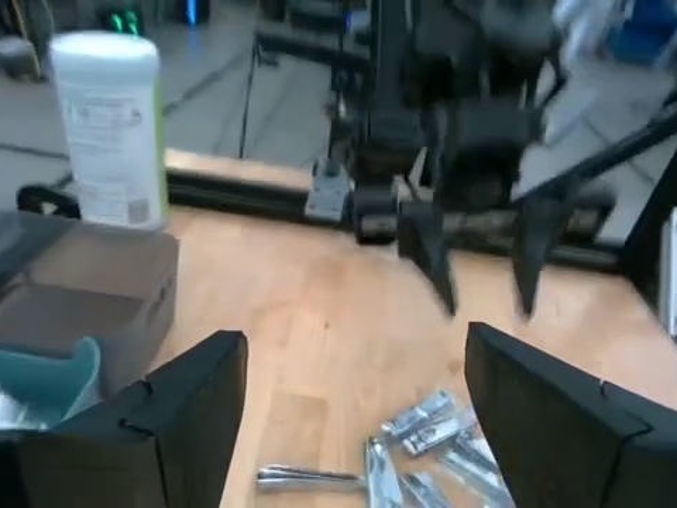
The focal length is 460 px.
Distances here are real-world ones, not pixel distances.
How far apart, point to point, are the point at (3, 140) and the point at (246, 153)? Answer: Around 56.6 in.
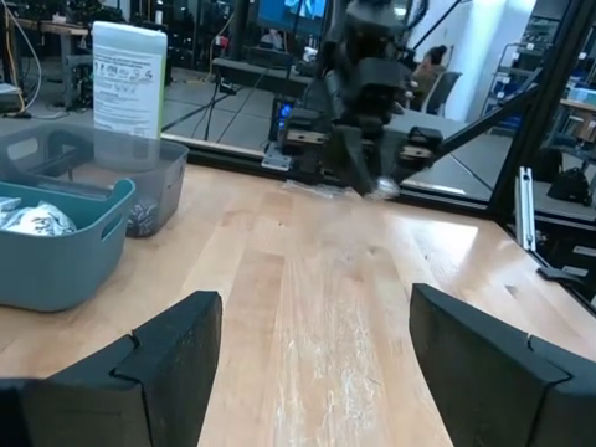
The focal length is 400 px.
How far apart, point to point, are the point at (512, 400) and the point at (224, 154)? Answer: Around 29.3 in.
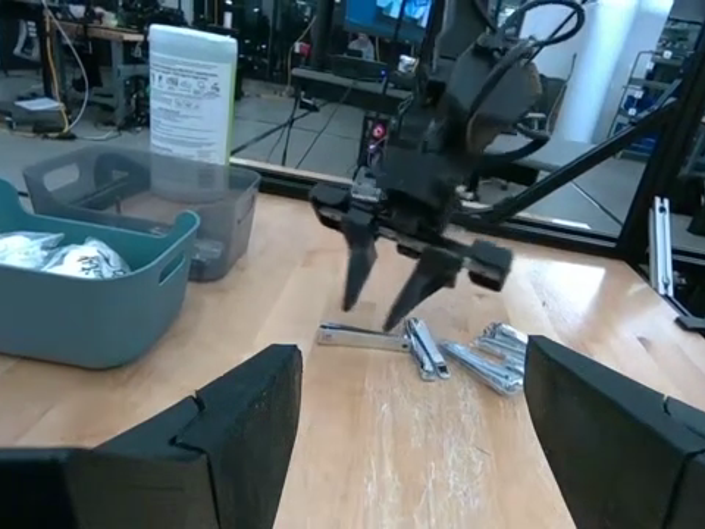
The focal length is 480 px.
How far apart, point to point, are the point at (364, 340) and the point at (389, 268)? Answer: Around 6.4 in.
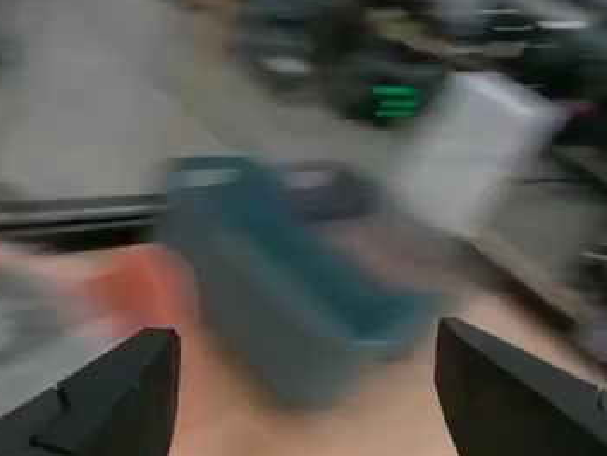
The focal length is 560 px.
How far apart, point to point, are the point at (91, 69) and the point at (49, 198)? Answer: Around 56.9 in.
